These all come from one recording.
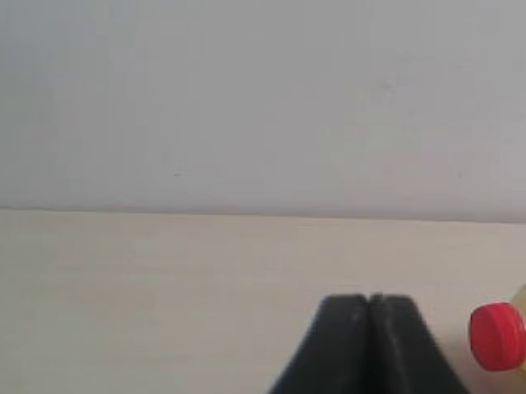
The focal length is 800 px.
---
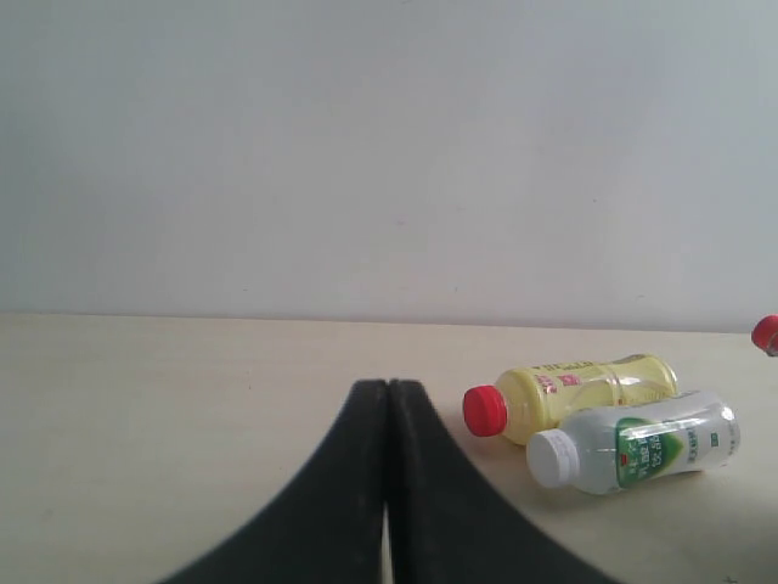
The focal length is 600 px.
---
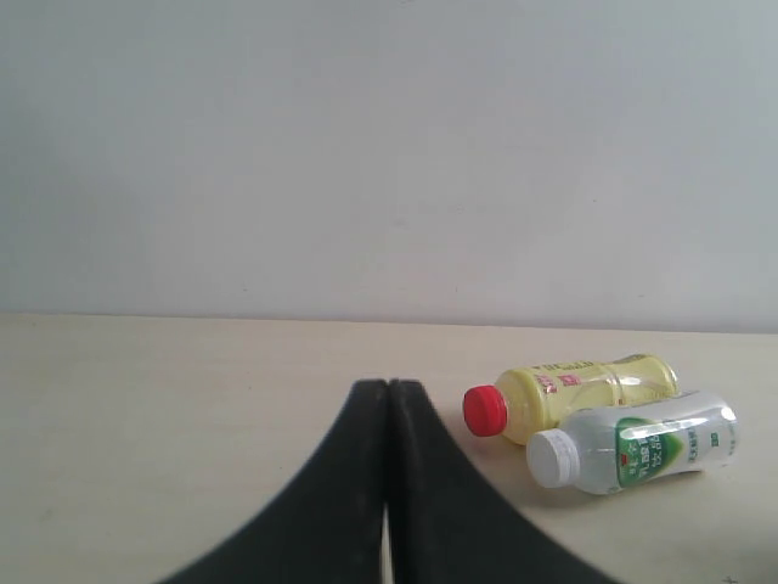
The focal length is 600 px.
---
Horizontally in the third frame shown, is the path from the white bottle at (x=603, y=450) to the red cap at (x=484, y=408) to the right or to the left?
Left.
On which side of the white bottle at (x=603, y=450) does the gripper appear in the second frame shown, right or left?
Left.
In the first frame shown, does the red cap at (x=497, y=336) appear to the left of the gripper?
No.
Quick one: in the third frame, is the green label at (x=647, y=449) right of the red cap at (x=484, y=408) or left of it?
Right.
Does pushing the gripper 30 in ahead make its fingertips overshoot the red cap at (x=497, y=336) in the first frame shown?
Yes.
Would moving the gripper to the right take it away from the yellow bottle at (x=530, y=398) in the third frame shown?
No.
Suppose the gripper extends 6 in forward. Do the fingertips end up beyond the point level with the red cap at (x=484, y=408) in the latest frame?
No.
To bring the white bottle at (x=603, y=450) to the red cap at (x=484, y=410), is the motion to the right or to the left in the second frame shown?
Left.
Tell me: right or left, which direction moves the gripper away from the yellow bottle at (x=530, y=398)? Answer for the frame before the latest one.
Left.
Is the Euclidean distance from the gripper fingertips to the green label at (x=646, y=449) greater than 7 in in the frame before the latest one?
Yes.
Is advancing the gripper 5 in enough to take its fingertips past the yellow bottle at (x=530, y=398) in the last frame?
No.
